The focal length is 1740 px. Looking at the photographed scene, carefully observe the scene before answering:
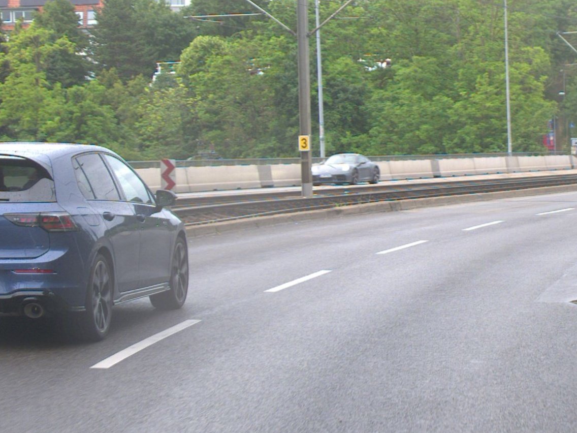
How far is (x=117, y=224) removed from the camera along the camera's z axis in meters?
12.8

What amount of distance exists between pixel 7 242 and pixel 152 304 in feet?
10.3

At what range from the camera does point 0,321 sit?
11558mm

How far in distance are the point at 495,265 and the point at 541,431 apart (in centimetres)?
1146

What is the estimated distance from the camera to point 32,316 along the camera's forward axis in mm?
11564

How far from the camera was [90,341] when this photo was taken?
12233 millimetres

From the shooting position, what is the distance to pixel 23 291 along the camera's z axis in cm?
1151

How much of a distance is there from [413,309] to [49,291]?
456cm

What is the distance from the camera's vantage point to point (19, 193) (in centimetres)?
1168

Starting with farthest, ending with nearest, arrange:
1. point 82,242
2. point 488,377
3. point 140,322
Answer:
point 140,322
point 82,242
point 488,377

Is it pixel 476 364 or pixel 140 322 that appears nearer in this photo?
pixel 476 364

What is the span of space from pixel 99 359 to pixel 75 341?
205 millimetres

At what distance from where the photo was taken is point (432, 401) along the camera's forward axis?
10.1m

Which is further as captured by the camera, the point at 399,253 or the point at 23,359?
the point at 399,253

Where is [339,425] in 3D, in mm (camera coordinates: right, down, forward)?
(270, 1107, 9309)

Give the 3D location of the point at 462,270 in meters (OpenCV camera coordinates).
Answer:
(1.98, 0.61, 19.78)

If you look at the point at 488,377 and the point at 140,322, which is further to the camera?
the point at 140,322

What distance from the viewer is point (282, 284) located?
60.0ft

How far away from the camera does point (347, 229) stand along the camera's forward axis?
28.2 meters

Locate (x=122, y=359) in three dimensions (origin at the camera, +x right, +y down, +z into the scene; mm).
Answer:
(-1123, 960, 11818)

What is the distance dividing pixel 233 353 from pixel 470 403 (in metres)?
2.47

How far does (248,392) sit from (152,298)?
11.4 feet

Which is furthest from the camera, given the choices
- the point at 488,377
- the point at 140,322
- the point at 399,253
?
the point at 399,253
